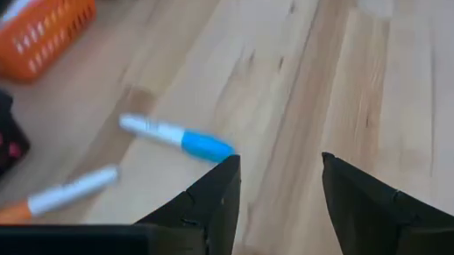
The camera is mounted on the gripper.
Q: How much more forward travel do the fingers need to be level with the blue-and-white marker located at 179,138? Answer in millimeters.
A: 91 millimeters
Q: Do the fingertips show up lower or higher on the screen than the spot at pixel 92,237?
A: higher
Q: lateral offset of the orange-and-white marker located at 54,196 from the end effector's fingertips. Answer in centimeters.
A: left by 14.2 centimeters
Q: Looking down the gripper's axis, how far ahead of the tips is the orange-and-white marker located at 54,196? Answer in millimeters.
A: 57 millimeters
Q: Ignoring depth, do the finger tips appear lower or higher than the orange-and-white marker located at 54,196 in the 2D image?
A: higher
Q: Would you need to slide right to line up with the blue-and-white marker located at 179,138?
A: no
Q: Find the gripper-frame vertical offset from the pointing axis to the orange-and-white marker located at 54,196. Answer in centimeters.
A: down by 5.3 centimeters
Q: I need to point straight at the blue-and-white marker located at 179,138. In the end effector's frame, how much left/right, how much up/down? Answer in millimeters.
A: left by 67 millimeters and down by 27 millimeters
